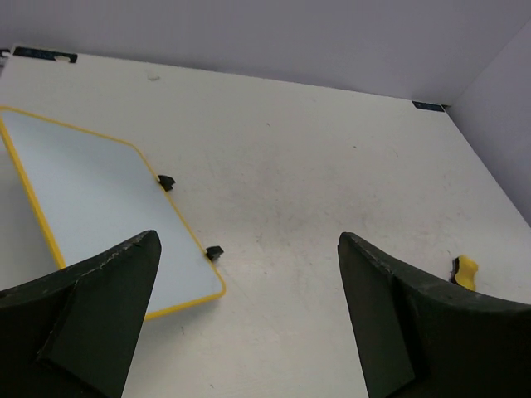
Q1. For alignment with the whiteboard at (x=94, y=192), what lateral step should the arm take, in inches?
A1. Left by 7.6 inches.

Q2. How much further along its pointing direction must the tool tip go to reach the level of the whiteboard, in inches?
A2. Approximately 6.8 inches.

